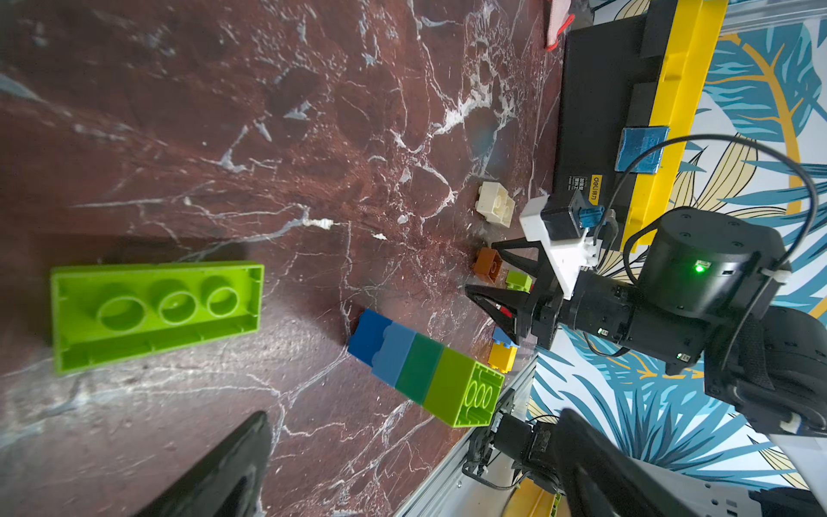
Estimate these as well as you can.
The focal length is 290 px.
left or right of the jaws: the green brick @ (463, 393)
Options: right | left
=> right
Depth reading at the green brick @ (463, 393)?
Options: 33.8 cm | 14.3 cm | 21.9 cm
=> 14.3 cm
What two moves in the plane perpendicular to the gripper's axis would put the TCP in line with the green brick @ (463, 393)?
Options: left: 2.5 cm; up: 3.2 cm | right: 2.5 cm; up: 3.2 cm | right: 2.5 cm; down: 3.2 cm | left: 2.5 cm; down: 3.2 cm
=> right: 2.5 cm; down: 3.2 cm
